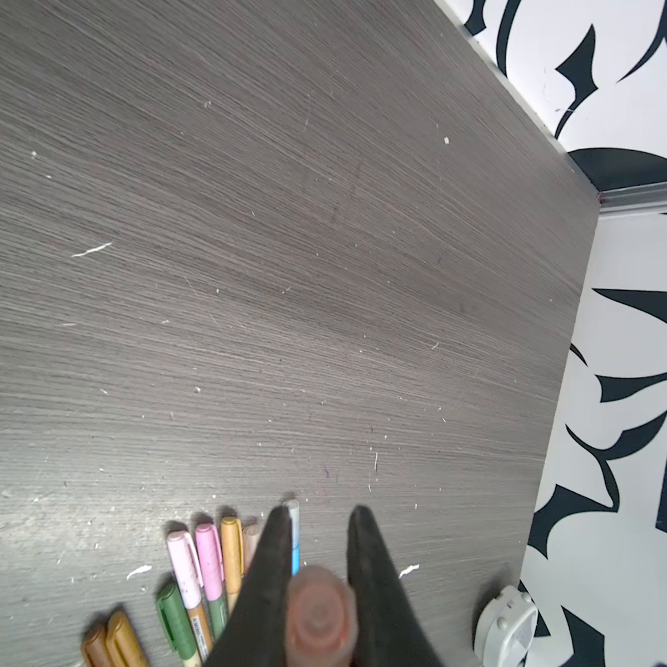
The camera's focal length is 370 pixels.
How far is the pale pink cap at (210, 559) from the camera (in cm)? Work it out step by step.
True size ≈ 6.0 cm
Edge pixels: (204, 524), (217, 599)
Apparent size = √((217 - 204)² + (599 - 524)²) = 76 px
Distance = focal length · true size / apparent size = 370 · 6.0 / 76 = 29.2 cm
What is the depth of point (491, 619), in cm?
50.7
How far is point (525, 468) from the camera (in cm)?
57.1
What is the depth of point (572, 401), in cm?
65.3
